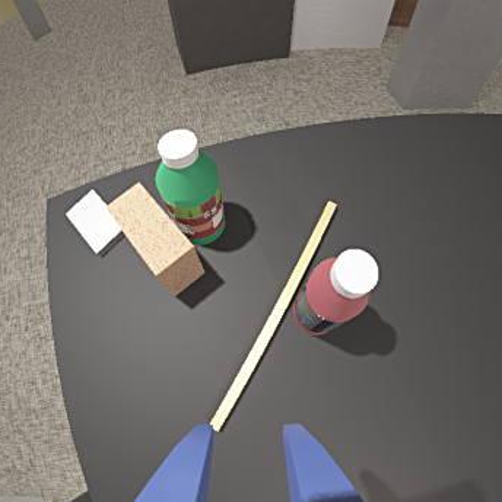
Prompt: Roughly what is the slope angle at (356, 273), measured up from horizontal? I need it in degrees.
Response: 0

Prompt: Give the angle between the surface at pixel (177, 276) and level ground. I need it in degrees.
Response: 90

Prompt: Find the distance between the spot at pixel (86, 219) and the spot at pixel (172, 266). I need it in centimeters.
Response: 16.1

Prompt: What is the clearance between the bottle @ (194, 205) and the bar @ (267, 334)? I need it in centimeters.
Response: 9.0

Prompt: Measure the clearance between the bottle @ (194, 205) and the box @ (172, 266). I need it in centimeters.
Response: 0.5

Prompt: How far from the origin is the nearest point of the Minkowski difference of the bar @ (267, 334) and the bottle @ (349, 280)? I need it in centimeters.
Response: 0.5

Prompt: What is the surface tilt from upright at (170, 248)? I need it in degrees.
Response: 90

